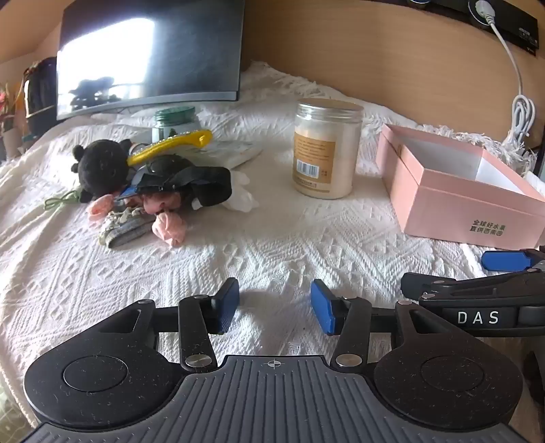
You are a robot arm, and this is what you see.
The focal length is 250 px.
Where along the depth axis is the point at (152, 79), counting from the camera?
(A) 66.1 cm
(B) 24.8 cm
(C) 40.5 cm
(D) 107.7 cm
C
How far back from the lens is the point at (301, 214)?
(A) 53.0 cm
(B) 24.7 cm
B
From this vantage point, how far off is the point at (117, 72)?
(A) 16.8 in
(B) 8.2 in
A
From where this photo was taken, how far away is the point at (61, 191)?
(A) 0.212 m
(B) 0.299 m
B
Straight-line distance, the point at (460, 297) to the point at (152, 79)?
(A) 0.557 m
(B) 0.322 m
A
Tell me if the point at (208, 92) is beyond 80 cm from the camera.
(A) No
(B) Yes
A
